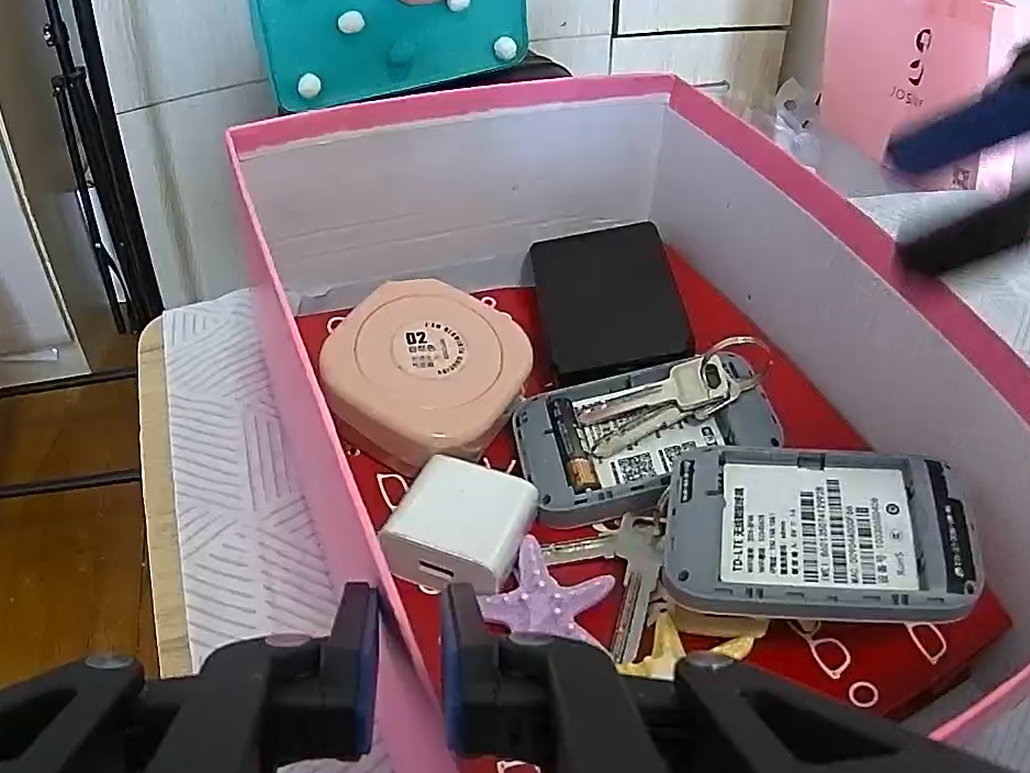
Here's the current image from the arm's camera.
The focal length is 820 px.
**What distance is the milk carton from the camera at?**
Not in frame.

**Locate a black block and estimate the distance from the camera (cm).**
x=608, y=303, 34.4 cm

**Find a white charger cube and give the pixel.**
x=457, y=523

